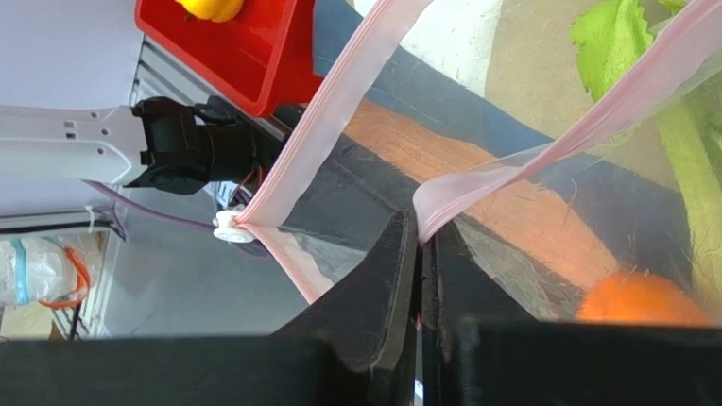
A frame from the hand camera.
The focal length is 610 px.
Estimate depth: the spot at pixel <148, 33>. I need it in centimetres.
Close to 70.8 cm.
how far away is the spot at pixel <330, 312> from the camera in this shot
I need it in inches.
About 3.5 in from the camera.
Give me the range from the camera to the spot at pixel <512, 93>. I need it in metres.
0.313 m or so.
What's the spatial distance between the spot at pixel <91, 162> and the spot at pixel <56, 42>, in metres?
About 0.353 m, straight-line.
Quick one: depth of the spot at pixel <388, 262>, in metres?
Around 0.110 m.
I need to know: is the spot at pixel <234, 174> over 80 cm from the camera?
no
